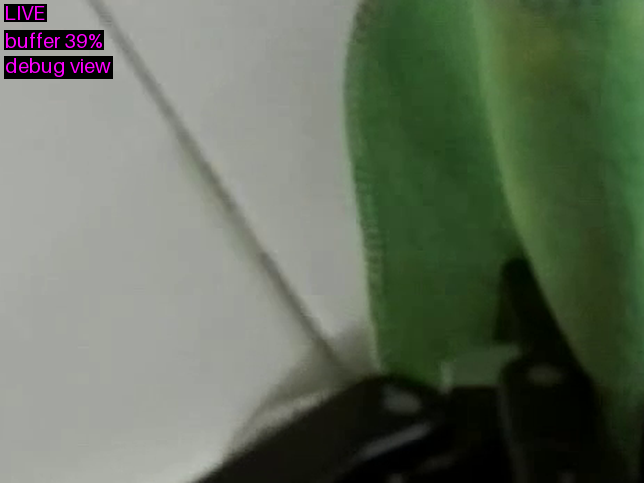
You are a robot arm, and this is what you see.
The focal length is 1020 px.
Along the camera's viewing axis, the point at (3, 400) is 0.19m out.
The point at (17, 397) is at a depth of 0.19m.
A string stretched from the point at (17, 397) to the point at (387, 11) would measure 0.10m.
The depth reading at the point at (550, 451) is 0.10m.
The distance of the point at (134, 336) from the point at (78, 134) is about 0.04m.
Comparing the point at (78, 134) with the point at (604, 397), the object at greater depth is the point at (78, 134).
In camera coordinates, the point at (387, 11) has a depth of 0.15m.
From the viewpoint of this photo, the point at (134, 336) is 0.19m away.
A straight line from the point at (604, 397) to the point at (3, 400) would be 0.11m long.
